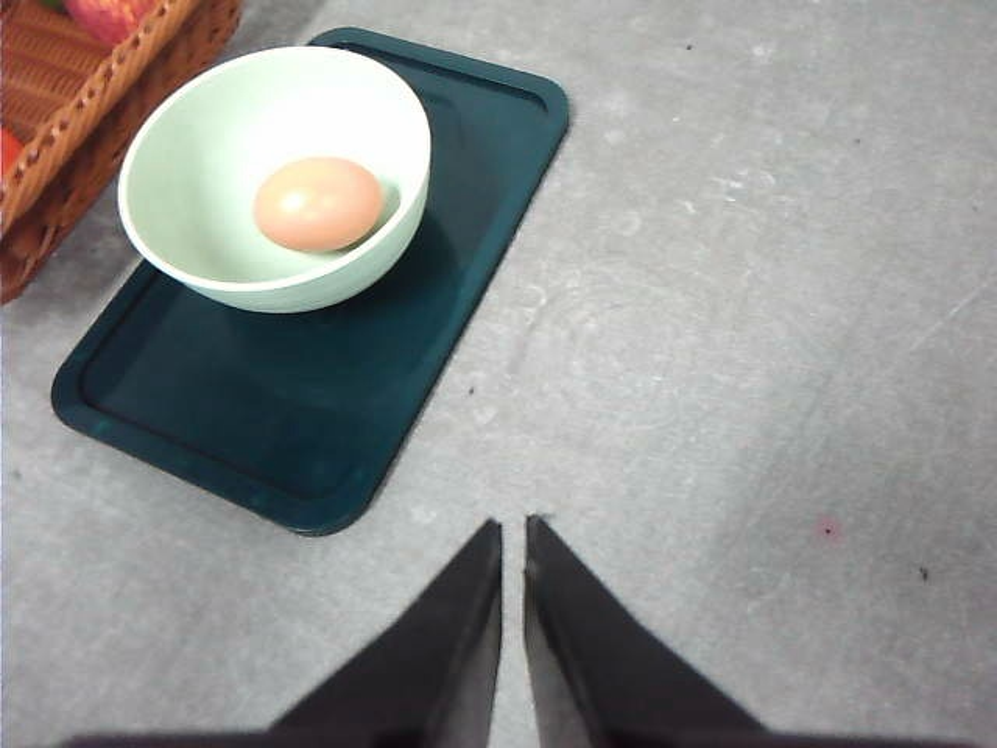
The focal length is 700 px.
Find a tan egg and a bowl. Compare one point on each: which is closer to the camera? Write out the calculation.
Tan egg: at (320, 204), depth ≈ 31.4 cm
Bowl: at (267, 173), depth ≈ 35.0 cm
Depths: 31.4 < 35.0
Closer to the camera: tan egg
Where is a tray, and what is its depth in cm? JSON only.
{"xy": [236, 423], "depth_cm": 31.5}
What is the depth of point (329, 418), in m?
0.31
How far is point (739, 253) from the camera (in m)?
0.34
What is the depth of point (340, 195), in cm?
31.7
